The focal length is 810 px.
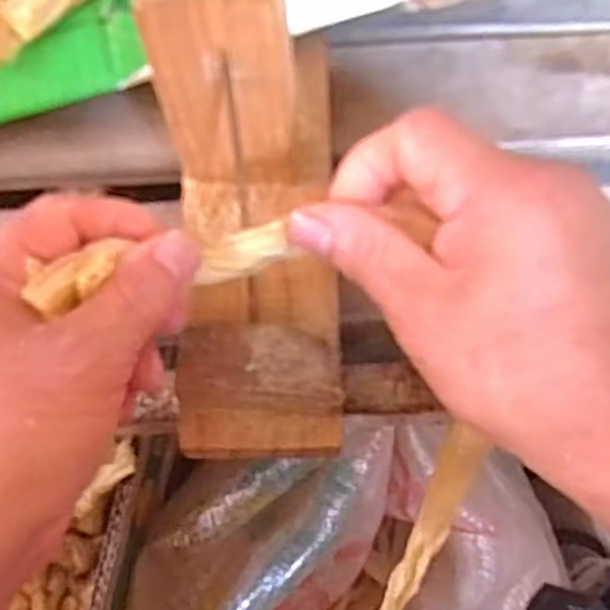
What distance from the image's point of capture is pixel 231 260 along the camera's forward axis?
27.4cm

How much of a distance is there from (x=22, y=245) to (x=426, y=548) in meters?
0.222

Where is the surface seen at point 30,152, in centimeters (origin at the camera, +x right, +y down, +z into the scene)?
(-11.9, -6.6, 35.0)

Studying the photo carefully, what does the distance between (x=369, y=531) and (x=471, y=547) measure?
57 millimetres

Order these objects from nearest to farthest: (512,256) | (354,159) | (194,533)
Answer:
(512,256), (354,159), (194,533)

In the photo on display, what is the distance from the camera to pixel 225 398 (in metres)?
0.283

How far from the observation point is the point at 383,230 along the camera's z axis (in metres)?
0.256

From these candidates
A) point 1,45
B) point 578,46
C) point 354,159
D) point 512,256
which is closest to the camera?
point 512,256

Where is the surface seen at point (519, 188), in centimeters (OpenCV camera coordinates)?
(5.6, -3.0, 22.2)

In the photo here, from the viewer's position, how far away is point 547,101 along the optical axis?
0.367m

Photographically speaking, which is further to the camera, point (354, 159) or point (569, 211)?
point (354, 159)

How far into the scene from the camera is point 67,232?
0.256 meters

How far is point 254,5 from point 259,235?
0.072 m

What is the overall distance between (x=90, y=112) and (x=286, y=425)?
0.159 meters

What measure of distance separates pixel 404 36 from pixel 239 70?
0.145 meters

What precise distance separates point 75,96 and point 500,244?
20.0cm

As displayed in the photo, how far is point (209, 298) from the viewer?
12.13 inches

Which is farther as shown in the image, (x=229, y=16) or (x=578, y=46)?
(x=578, y=46)

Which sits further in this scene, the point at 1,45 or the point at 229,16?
the point at 1,45

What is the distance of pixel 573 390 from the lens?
0.222 m

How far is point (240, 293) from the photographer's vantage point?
0.311 meters

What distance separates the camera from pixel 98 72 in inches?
13.29

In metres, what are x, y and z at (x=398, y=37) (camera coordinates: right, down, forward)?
(0.041, -0.119, 0.378)
